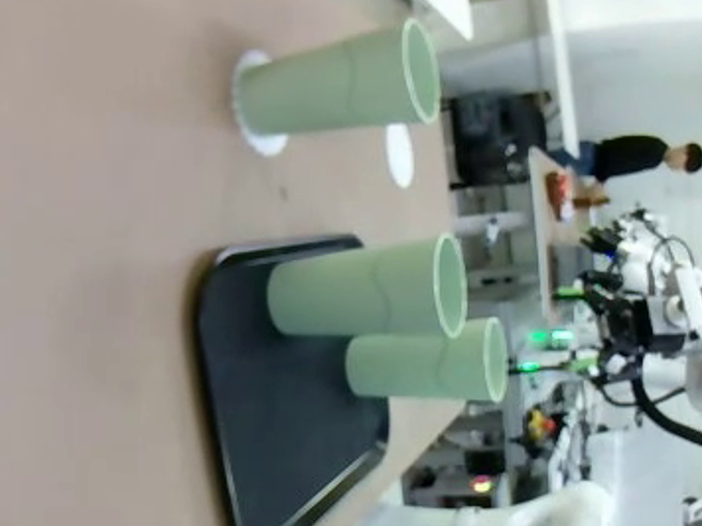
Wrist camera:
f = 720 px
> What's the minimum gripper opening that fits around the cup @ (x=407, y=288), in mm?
Approximately 69 mm
